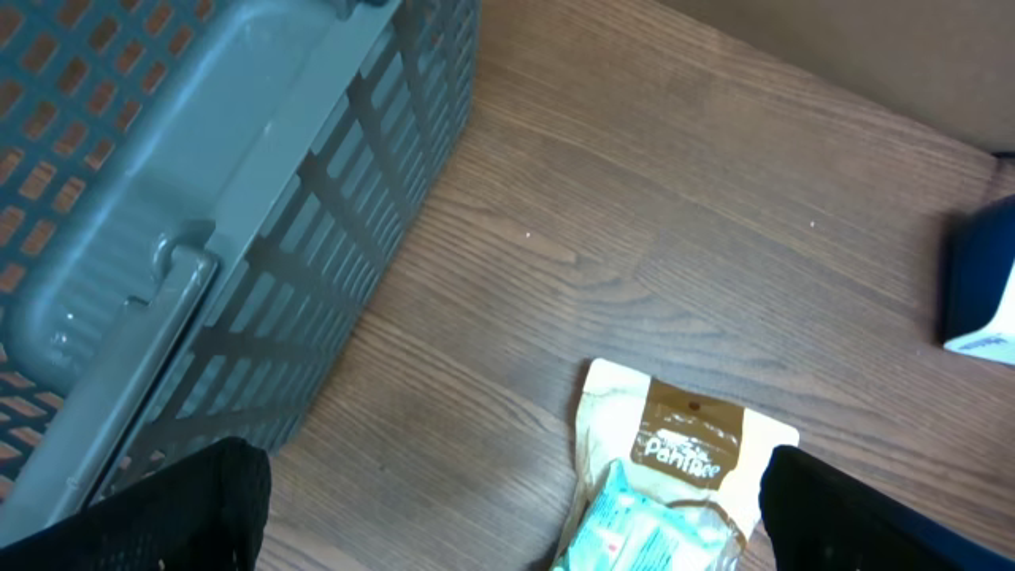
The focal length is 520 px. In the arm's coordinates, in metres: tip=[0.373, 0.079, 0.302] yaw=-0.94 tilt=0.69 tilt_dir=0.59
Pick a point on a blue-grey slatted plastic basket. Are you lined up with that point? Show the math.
Blue-grey slatted plastic basket: pixel (230, 129)
Going straight down, the gripper lands at: (494, 422)
Error right in the picture ≈ -0.223 m
Error up in the picture ≈ 0.235 m
Picture right, in the arm's axes = (cos(yaw), sin(yaw)) = (cos(-0.94), sin(-0.94)) = (0.590, -0.808)
Picture up, in the arm's axes = (-sin(yaw), cos(yaw)) = (0.808, 0.590)
Move = error right · picture right + error up · picture up = -0.223 · (0.590, -0.808) + 0.235 · (0.808, 0.590) = (0.058, 0.319) m
Goal = tip + move = (0.373, 0.079) + (0.058, 0.319) = (0.431, 0.398) m
Distance to move = √(0.058² + 0.319²) = 0.324 m
Lined up (within 0.02 m)? 0.324 ≥ 0.02, so no
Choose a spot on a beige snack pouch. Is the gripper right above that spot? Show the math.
Beige snack pouch: pixel (692, 443)
Going straight down, the gripper lands at: (494, 422)
Error right in the picture ≈ 0.137 m
Error up in the picture ≈ -0.013 m
Picture right, in the arm's axes = (cos(yaw), sin(yaw)) = (cos(-0.94), sin(-0.94)) = (0.590, -0.808)
Picture up, in the arm's axes = (-sin(yaw), cos(yaw)) = (0.808, 0.590)
Move = error right · picture right + error up · picture up = 0.137 · (0.590, -0.808) + (-0.013) · (0.808, 0.590) = (0.070, -0.118) m
Goal = tip + move = (0.373, 0.079) + (0.070, -0.118) = (0.443, -0.039) m
Distance to move = √(0.070² + (-0.118)²) = 0.137 m
Lined up (within 0.02 m)? 0.137 ≥ 0.02, so no
